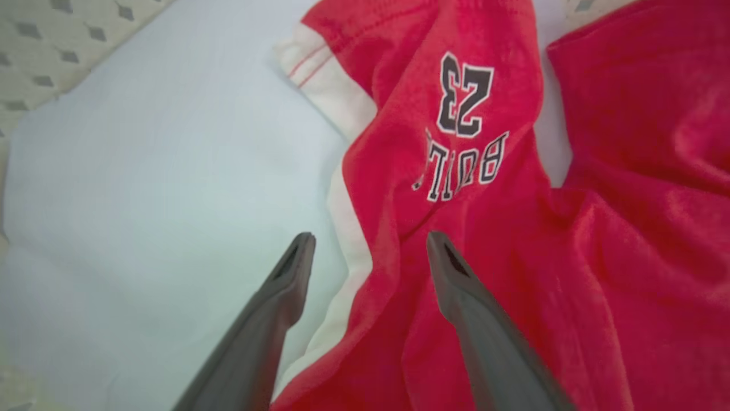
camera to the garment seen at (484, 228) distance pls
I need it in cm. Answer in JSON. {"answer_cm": 13.2}
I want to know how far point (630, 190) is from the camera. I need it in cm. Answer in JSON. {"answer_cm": 11.0}
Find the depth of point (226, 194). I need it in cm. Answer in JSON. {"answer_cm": 12.0}
